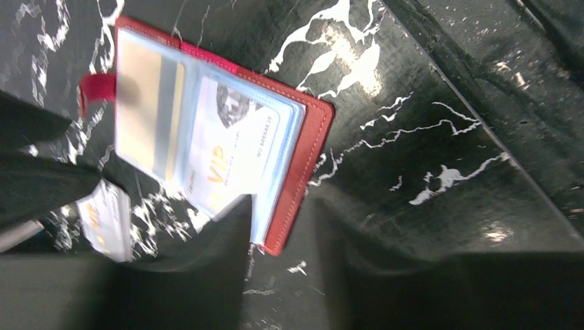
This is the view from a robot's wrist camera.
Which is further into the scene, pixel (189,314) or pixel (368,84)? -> pixel (368,84)
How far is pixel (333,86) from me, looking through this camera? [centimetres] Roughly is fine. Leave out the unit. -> 14
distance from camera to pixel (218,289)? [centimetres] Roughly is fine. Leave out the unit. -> 8
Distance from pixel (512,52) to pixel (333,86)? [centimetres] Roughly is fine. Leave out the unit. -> 7
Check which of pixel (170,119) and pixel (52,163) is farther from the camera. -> pixel (170,119)
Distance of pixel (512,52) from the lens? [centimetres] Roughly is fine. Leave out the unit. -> 12
